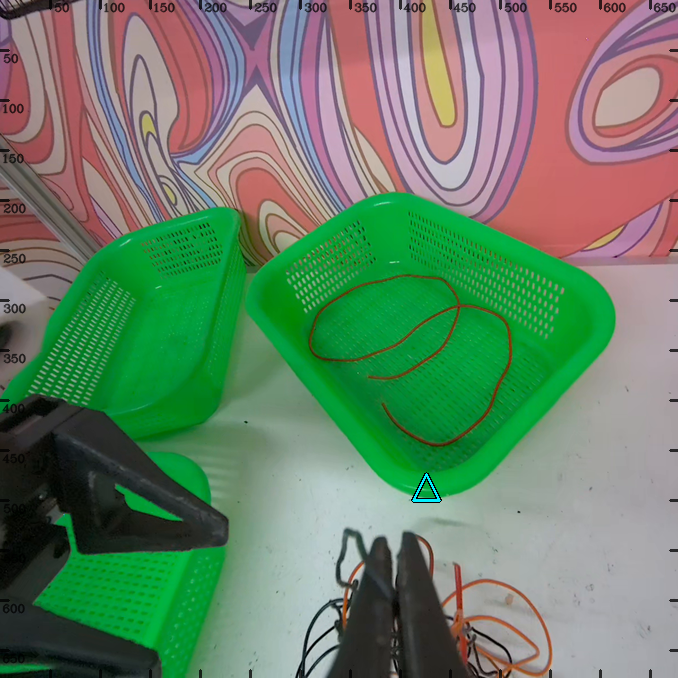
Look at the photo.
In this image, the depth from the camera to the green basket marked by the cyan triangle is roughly 27.9 centimeters.
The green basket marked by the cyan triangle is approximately 26.6 centimeters in width.
